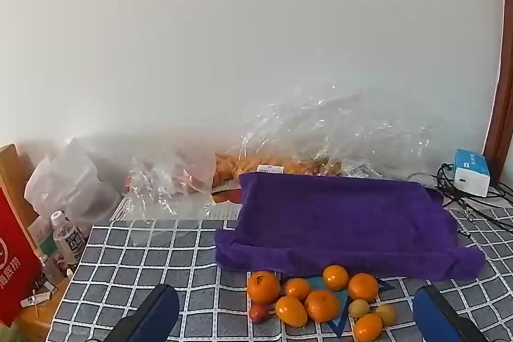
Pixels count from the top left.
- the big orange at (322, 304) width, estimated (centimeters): 3.8
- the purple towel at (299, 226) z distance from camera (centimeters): 46.4
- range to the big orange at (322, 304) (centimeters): 31.3
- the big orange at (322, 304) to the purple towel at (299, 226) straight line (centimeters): 17.4
